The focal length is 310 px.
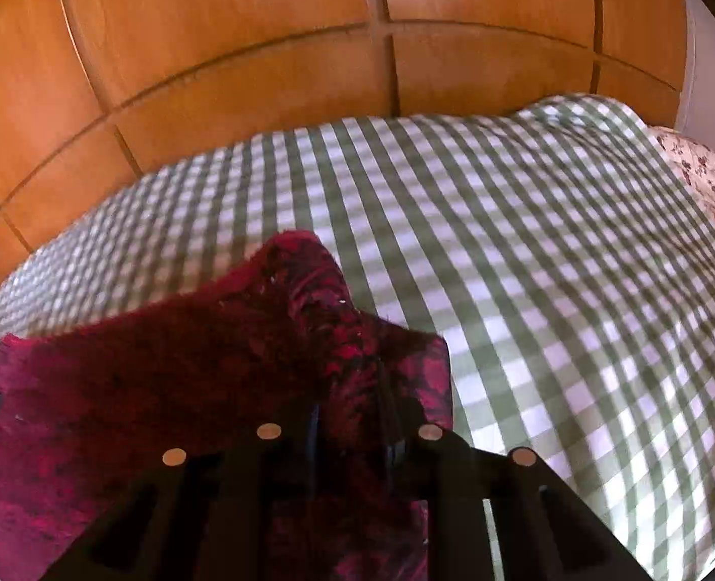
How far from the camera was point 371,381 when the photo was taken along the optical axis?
0.102m

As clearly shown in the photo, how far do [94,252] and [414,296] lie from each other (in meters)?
0.440

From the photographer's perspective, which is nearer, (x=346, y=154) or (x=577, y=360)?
(x=577, y=360)

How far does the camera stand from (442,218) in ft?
0.858

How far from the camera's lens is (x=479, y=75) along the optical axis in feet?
1.171

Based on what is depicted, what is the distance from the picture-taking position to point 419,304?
21.4 cm

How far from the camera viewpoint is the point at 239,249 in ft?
0.892

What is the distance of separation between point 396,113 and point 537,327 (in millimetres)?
363

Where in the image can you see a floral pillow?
(704,183)

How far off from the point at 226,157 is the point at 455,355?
1.263 feet

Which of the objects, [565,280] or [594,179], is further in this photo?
[594,179]

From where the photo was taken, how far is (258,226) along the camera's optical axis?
0.937 ft

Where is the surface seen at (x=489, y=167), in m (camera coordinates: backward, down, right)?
(-0.292, -0.132, 0.142)

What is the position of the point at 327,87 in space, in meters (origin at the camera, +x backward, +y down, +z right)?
(-0.357, -0.278, -0.037)

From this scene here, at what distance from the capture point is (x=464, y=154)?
0.302 m

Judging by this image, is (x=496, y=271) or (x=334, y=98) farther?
(x=334, y=98)

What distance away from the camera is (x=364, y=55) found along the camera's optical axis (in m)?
0.326

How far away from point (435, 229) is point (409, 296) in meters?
0.072
